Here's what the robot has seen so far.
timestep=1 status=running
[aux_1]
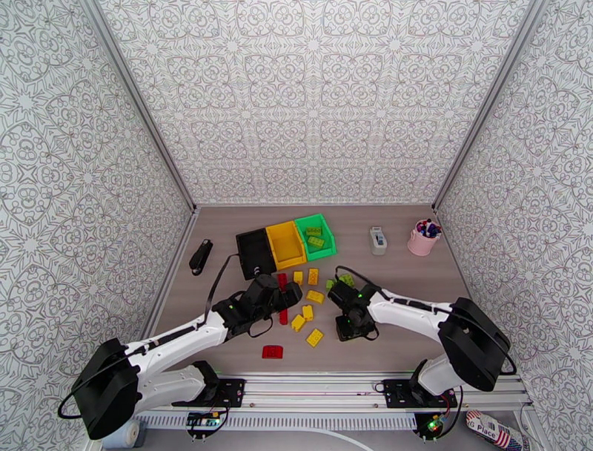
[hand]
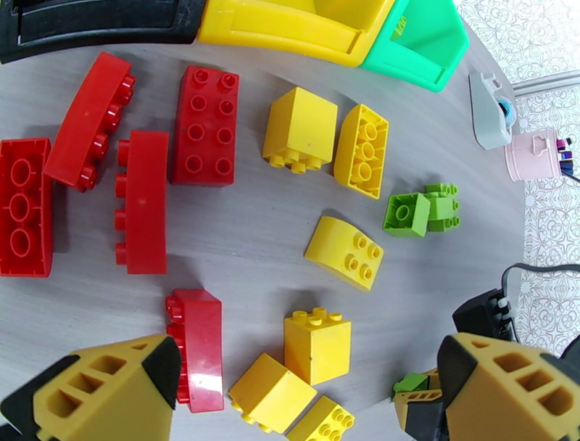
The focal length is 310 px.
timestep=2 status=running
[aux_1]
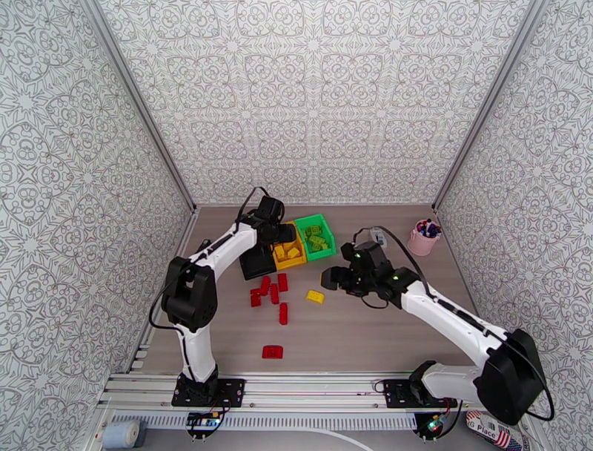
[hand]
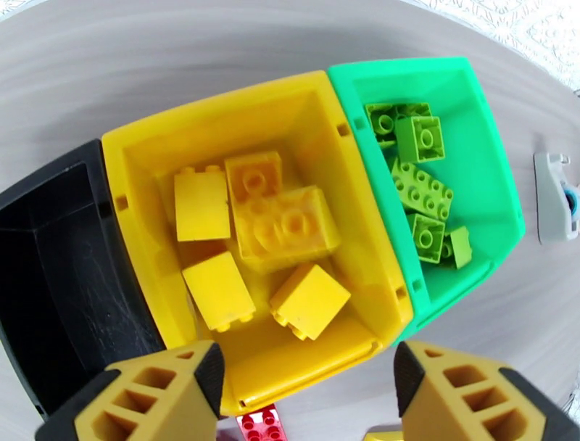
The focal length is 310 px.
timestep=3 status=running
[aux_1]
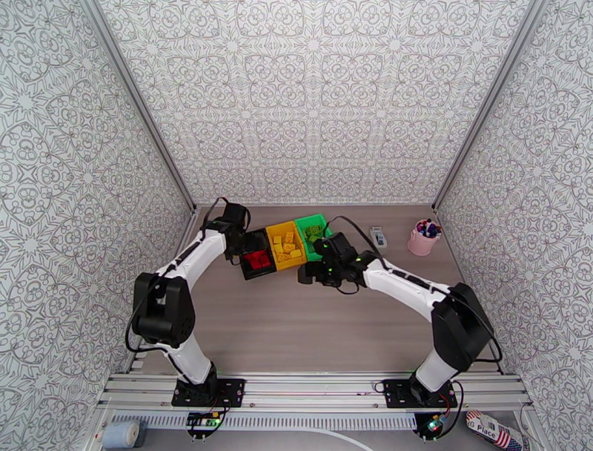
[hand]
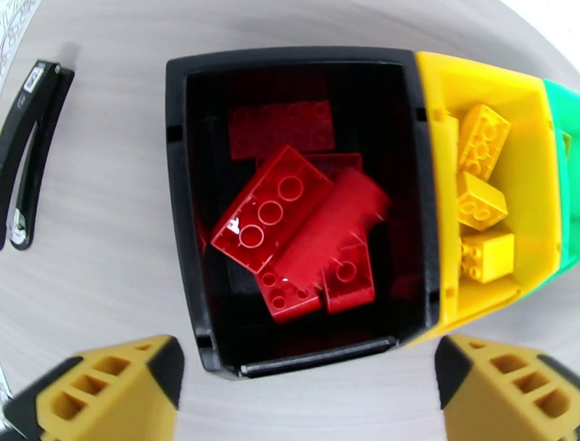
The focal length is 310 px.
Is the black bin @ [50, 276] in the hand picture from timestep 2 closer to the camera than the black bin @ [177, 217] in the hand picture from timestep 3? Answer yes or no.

No.

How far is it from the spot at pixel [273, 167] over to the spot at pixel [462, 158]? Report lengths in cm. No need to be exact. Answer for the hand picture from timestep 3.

14

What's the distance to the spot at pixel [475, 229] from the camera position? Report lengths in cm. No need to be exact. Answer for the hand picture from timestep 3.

21

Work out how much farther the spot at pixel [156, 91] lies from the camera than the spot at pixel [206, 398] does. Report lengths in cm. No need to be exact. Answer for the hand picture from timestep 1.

2

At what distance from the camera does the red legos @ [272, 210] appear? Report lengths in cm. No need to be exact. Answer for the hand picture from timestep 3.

15

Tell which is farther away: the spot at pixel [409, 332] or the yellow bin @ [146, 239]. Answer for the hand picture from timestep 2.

spot at pixel [409, 332]

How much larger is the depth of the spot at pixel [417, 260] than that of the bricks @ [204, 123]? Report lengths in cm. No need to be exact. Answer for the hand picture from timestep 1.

13

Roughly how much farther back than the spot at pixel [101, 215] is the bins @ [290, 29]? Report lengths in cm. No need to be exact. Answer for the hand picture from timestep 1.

2

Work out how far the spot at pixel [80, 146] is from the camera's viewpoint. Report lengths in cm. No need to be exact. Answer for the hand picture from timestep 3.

17

